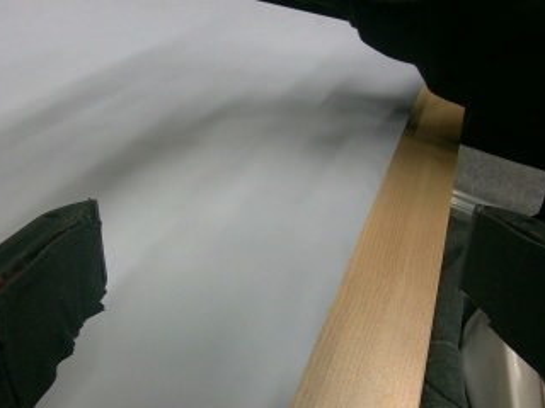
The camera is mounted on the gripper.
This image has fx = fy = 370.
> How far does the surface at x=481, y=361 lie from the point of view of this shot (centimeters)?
19.3 centimeters.
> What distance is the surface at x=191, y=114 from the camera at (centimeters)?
27.8 centimeters.
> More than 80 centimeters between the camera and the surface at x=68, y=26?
No.
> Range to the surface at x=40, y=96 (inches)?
10.6 inches.
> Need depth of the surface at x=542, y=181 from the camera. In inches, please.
54.4 inches.
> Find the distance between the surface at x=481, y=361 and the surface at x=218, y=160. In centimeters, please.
18.4 centimeters.
